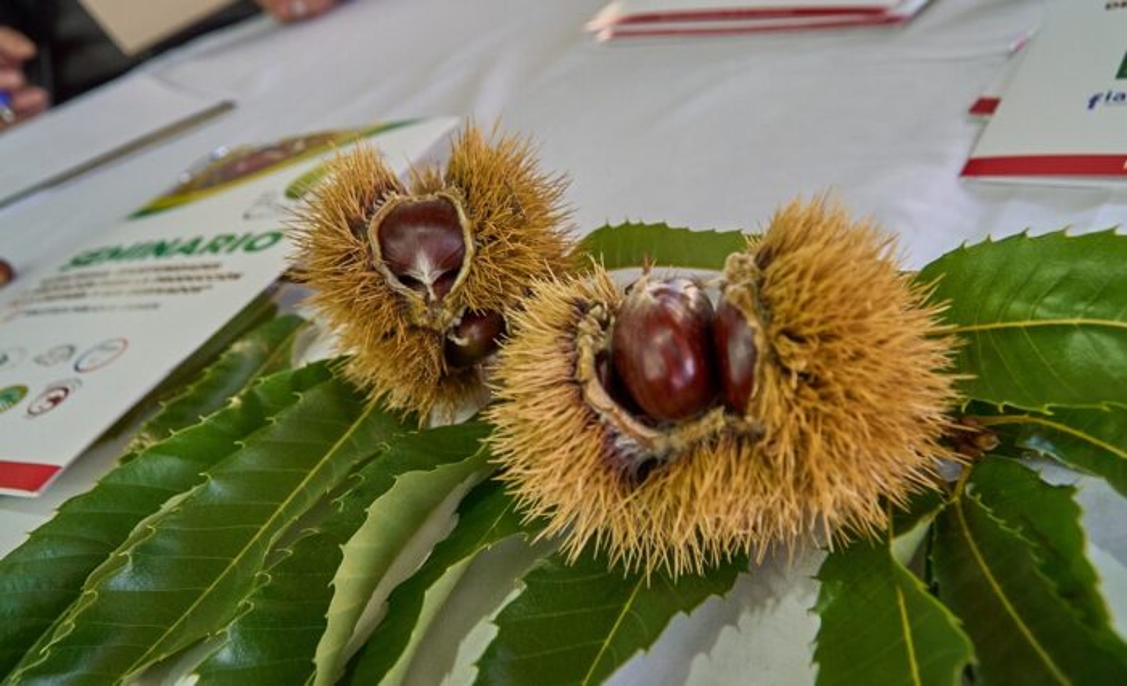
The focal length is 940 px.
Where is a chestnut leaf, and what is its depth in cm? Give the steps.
Location: (659, 247)
Edges: (577, 248), (746, 247)
Span in pixels = √((746 - 577)² + (248 - 247)²) = 169 px
Actual span ≈ 4.7 cm
Depth = focal length × actual span / span in pixels = 940 × 4.7 / 169 = 26.1 cm
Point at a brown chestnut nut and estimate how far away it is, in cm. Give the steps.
Location: (665, 348)
Edges: (659, 281), (673, 421)
Span in pixels = √((673 - 659)² + (421 - 281)²) = 141 px
Actual span ≈ 2.9 cm
Depth = focal length × actual span / span in pixels = 940 × 2.9 / 141 = 19.3 cm
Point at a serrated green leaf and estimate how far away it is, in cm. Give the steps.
Location: (1039, 318)
Edges: (921, 271), (1126, 355)
Span in pixels = √((1126 - 921)² + (355 - 271)²) = 222 px
Actual span ≈ 4.7 cm
Depth = focal length × actual span / span in pixels = 940 × 4.7 / 222 = 19.9 cm
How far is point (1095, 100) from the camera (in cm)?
28.6
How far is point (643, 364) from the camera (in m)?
0.189
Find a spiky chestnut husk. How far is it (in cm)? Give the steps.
Location: (725, 459)
Edges: (503, 472), (950, 347)
Span in pixels = √((950 - 503)² + (472 - 347)²) = 464 px
Actual span ≈ 9.3 cm
Depth = focal length × actual span / span in pixels = 940 × 9.3 / 464 = 18.8 cm
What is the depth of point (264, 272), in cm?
34.5
